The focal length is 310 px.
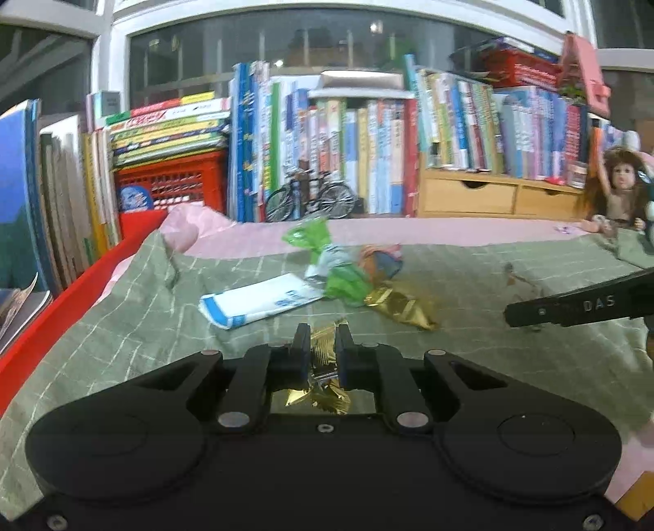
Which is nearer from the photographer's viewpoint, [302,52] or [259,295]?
[259,295]

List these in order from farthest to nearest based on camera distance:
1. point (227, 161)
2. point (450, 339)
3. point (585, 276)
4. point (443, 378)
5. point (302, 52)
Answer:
1. point (302, 52)
2. point (227, 161)
3. point (585, 276)
4. point (450, 339)
5. point (443, 378)

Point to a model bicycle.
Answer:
(311, 198)

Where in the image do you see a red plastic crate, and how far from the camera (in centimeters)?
(172, 180), 47.7 centimeters

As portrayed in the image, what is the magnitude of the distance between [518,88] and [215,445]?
801 millimetres

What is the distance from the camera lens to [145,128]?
441 millimetres

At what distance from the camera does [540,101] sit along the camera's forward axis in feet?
1.68

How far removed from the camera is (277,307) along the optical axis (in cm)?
26.5

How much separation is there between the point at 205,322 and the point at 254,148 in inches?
13.72

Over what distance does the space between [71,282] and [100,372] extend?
0.22 metres

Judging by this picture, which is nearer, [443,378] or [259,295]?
[443,378]

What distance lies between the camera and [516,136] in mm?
538

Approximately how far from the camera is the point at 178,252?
15.53 inches

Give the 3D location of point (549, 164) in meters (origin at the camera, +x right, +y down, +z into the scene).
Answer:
(0.557, -0.232, 0.580)

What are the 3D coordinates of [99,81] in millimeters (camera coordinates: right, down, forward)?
(-581, -456, 522)

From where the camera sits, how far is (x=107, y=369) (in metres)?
0.17

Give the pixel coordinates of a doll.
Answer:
(617, 188)

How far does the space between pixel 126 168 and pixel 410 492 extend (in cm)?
58.3

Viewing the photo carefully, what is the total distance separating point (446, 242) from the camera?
1.458 ft

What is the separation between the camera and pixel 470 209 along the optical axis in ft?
1.90
